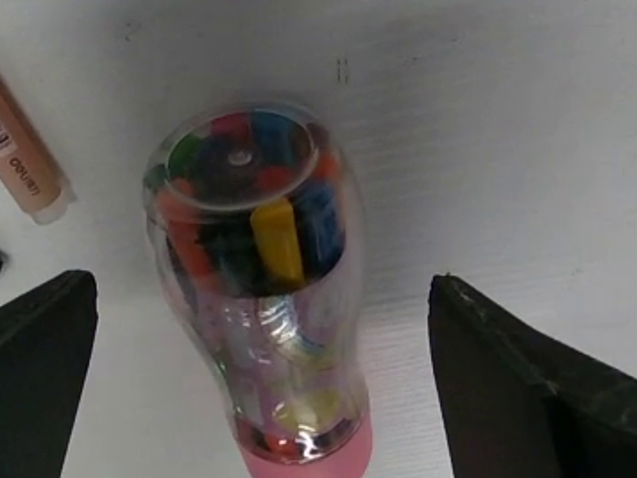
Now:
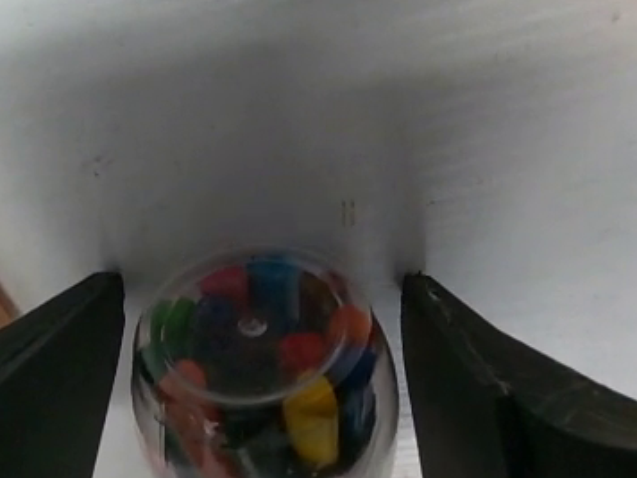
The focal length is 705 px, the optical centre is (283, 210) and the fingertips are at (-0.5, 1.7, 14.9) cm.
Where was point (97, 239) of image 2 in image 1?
[128, 100]
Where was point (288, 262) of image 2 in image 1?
[284, 114]
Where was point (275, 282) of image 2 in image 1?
[271, 131]
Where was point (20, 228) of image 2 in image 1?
[63, 91]
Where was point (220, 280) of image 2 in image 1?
[226, 124]
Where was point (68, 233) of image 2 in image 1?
[104, 95]
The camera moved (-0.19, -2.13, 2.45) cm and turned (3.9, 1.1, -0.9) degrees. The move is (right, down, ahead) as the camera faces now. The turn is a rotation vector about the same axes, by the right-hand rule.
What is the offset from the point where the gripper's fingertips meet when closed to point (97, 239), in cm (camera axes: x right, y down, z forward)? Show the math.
Same point in image 1: (128, 100)
Lens distortion: small
Corrected for the turn = (128, 100) rotated by (-3.9, -1.1, 0.9) degrees = (116, 146)
Disparity in y = 146 - 239 = -93 px
Pixels from centre = 146 - 210 = -64 px
Depth = (focal length * move down - pixels from centre * move ahead) / disparity = (705 * (-2.13) - (-64) * 2.45) / (-93) = (-1501.65 - (-156.8)) / (-93) = -1344.85 / (-93) = 14.5 cm
Right of the camera = (x - centre x) * depth / focal length = (97 - 283) * 14.5 / 705 = -3.8 cm
Down from the camera = (y - centre y) * depth / focal length = (239 - 210) * 14.5 / 705 = 0.6 cm
From the fingertips = (right, down, depth) - fingertips = (-3.8, 0.6, 14.5) - (-0.5, 1.7, 14.9) = (-3.3, -1.1, -0.4) cm
Is that point where the fingertips would close? maybe
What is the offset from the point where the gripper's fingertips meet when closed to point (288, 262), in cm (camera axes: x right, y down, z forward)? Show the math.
Same point in image 1: (284, 114)
Lens distortion: small
Corrected for the turn = (284, 114) rotated by (-3.9, -1.1, 0.9) degrees = (272, 162)
Disparity in y = 162 - 262 = -100 px
Pixels from centre = 162 - 210 = -48 px
Depth = (focal length * move down - pixels from centre * move ahead) / disparity = (705 * (-2.13) - (-48) * 2.45) / (-100) = (-1501.65 - (-117.6)) / (-100) = -1384.05 / (-100) = 13.8 cm
Right of the camera = (x - centre x) * depth / focal length = (288 - 283) * 13.8 / 705 = 0.1 cm
Down from the camera = (y - centre y) * depth / focal length = (262 - 210) * 13.8 / 705 = 1.0 cm
From the fingertips = (right, down, depth) - fingertips = (0.1, 1.0, 13.8) - (-0.5, 1.7, 14.9) = (0.6, -0.7, -1.1) cm
Is that point where the fingertips would close? maybe
